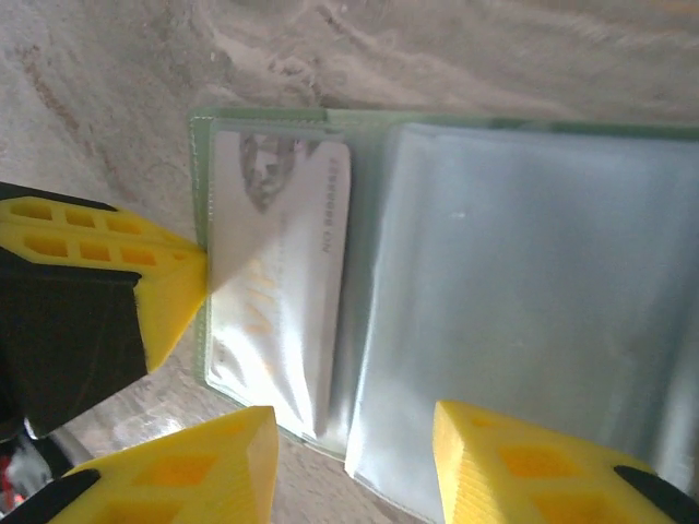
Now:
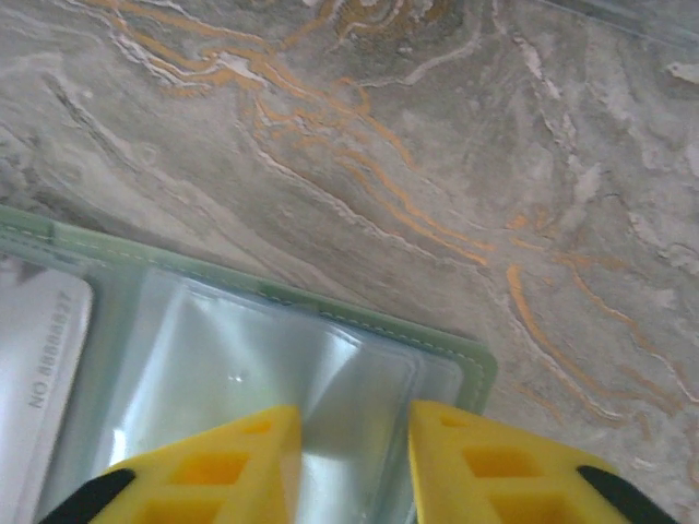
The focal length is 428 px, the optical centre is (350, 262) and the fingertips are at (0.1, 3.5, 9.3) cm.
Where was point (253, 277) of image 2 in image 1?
[485, 117]
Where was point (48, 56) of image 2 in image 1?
out of view
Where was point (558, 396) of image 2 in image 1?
out of view
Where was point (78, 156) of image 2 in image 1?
[343, 62]
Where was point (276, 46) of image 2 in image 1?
out of view
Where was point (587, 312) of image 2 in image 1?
out of view
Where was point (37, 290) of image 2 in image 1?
[317, 160]
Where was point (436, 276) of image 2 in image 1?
out of view
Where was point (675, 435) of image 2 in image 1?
out of view
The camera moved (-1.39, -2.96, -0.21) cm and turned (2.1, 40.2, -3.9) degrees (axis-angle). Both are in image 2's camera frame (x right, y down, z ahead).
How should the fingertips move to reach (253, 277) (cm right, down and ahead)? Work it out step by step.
In image 1: (485, 117)
Lens distortion: small
Without the rotation = (485, 117) rotated by (-2.1, -40.2, 3.9) degrees = (181, 130)
Disparity in y = 130 - 277 = -147 px
Pixels from centre = 130 - 262 = -132 px
Depth = (focal length · move down - pixels from centre · move ahead) / disparity = (428 · (-2.96) - (-132) · (-0.21)) / (-147) = (-1266.88 - 27.72) / (-147) = -1294.6 / (-147) = 8.8 cm
Right of the camera = (x - centre x) · depth / focal length = (253 - 350) · 8.8 / 428 = -2.0 cm
Down from the camera = (y - centre y) · depth / focal length = (277 - 262) · 8.8 / 428 = 0.3 cm
From the fingertips = (right, down, depth) - fingertips = (-2.0, 0.3, 8.8) - (0.1, 3.5, 9.3) = (-2.1, -3.2, -0.5) cm
If I closed now, would that point be between the fingertips? no
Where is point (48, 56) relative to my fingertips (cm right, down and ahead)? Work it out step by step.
In image 1: out of view, so can't triangulate
Estimated depth ≈ 8.8 cm
Right of the camera = (x - centre x) · depth / focal length = (48 - 350) · 8.8 / 428 = -6.2 cm
Down from the camera = (y - centre y) · depth / focal length = (56 - 262) · 8.8 / 428 = -4.2 cm
From the fingertips = (right, down, depth) - fingertips = (-6.2, -4.2, 8.8) - (0.1, 3.5, 9.3) = (-6.3, -7.7, -0.5) cm
If I closed now, would that point be between the fingertips? no
